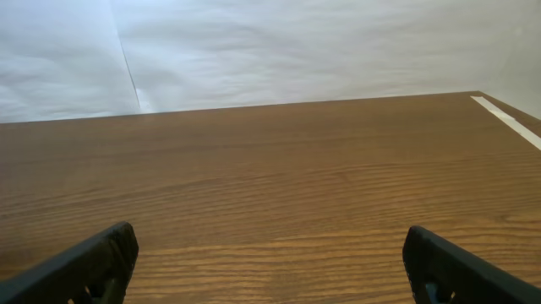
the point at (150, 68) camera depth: 56.3 cm.
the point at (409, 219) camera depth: 32.6 cm.
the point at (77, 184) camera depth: 40.8 cm.
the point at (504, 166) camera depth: 40.7 cm.
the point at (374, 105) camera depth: 60.8 cm.
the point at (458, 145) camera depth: 45.9 cm.
